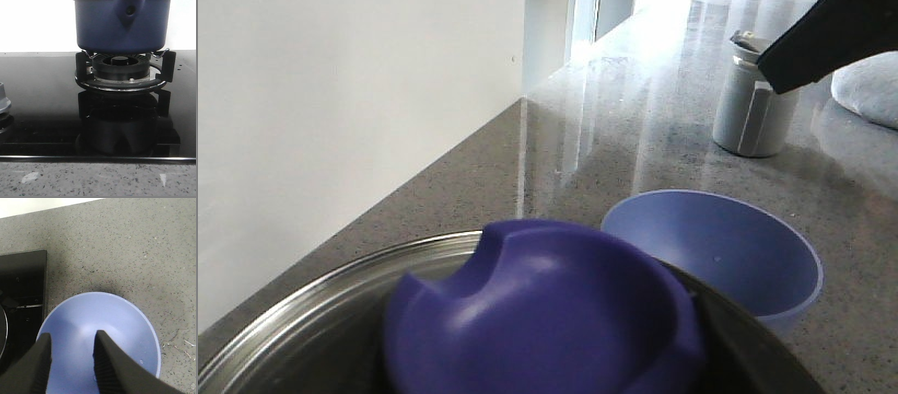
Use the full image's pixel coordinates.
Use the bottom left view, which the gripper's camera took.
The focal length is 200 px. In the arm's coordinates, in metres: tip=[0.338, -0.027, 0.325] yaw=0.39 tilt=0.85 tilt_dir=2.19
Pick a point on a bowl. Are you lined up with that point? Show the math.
Bowl: pixel (78, 328)
Going straight down, the gripper lands at: (109, 371)
Gap right in the picture: about -0.039 m
Gap up in the picture: about 0.063 m
Picture right, in the arm's axes = (cos(yaw), sin(yaw)) = (cos(0.39), sin(0.39)) = (0.925, 0.380)
Picture up, in the arm's axes = (-sin(yaw), cos(yaw)) = (-0.380, 0.925)
Move = gap right * picture right + gap up * picture up = -0.039 * (0.925, 0.380) + 0.063 * (-0.380, 0.925) = (-0.060, 0.043) m
Target = tip + move = (0.338, -0.027) + (-0.060, 0.043) = (0.278, 0.016) m
Length of the move = sqrt((-0.060)^2 + 0.043^2) = 0.074 m
Lined up (within 0.02 m)? 0.074 >= 0.02, so no
